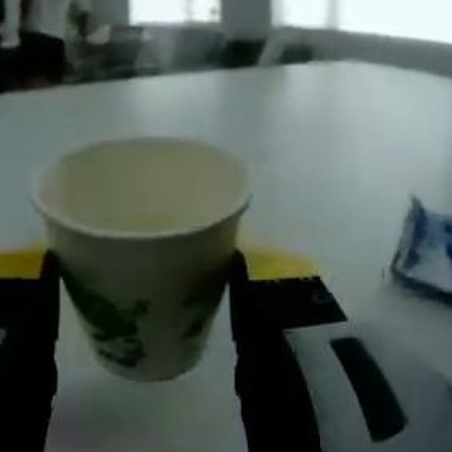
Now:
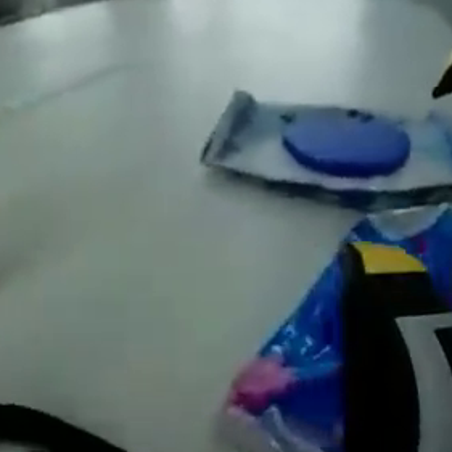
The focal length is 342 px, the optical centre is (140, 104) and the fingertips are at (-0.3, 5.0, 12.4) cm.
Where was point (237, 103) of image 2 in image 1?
[414, 212]
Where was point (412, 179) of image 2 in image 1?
out of view
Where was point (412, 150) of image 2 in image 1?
out of view
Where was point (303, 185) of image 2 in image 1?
out of view
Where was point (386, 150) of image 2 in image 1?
out of view
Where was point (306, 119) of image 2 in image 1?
out of view
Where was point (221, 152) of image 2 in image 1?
[407, 262]
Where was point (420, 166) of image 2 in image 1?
out of view
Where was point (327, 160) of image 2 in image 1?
out of view
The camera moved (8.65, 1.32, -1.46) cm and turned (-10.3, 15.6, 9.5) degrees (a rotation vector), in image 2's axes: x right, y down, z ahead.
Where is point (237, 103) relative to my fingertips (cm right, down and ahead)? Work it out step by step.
Same point in image 1: (414, 212)
Lens distortion: too large to triangulate
Depth by eye ≈ 27.8 cm
Right of the camera ≈ 8.1 cm
Down from the camera ≈ 0.0 cm
Offset = (right, down, depth) - fingertips = (8.1, 0.0, 27.8) - (-0.3, 5.0, 12.4) = (8.4, -5.0, 15.4) cm
If I closed now, would that point be between the fingertips? no
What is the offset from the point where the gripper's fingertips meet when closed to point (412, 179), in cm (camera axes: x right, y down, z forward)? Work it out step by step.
Same point in image 1: out of view, so can't triangulate
Depth by eye ≈ 16.8 cm
Right of the camera ≈ 17.9 cm
Down from the camera ≈ 4.9 cm
Offset = (right, down, depth) - fingertips = (17.9, 4.9, 16.8) - (-0.3, 5.0, 12.4) = (18.2, -0.1, 4.4) cm
If I closed now, would that point be between the fingertips? no
